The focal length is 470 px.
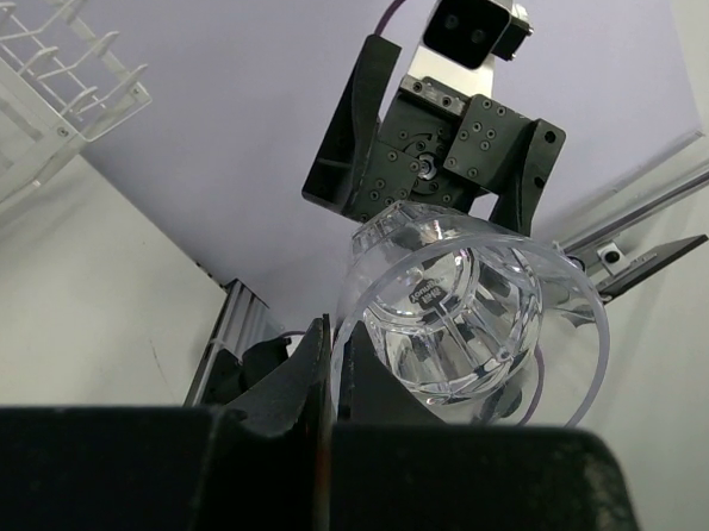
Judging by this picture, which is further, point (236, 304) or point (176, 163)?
point (236, 304)

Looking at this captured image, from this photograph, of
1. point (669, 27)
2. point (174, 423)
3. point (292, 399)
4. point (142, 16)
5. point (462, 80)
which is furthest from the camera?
point (669, 27)

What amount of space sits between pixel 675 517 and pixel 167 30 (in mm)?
1938

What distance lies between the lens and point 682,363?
115.5 centimetres

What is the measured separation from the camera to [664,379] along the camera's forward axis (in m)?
1.178

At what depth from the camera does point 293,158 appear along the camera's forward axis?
0.788 meters

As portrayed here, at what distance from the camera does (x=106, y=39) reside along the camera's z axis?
0.474 meters

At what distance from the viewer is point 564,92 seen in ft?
2.485

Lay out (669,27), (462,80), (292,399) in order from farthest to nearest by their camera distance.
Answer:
(669,27) > (462,80) > (292,399)

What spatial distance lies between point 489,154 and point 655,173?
0.741 meters

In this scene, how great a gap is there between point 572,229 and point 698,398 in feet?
2.397

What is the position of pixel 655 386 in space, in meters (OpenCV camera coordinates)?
(0.786, 0.316, 1.188)

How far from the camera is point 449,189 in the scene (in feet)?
0.986

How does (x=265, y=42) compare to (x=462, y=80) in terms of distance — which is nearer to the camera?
(x=462, y=80)

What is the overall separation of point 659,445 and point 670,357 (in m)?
0.347

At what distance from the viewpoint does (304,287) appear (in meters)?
0.937

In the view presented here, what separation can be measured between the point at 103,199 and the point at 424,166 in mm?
608

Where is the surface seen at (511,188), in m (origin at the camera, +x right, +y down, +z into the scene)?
(0.091, -0.044, 0.268)

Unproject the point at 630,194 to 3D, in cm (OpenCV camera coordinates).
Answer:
(52.0, -13.3, 86.5)

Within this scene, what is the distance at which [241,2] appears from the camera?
66.1 cm

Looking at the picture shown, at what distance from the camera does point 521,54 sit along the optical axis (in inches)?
28.44

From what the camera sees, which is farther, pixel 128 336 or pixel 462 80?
pixel 128 336

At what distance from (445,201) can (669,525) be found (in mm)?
1801
